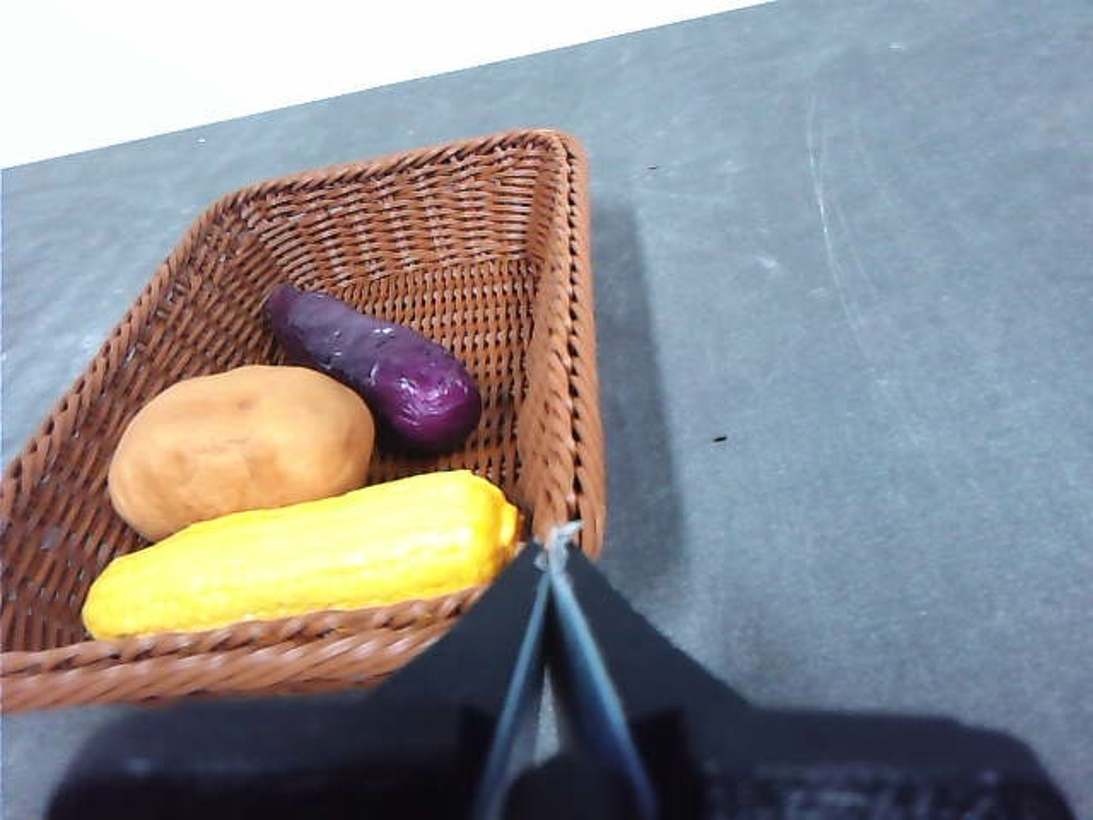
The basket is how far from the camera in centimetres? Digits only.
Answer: 39.9
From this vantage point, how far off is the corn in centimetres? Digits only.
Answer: 21.3
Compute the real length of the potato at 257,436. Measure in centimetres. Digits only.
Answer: 8.4
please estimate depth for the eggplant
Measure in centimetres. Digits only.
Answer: 26.9
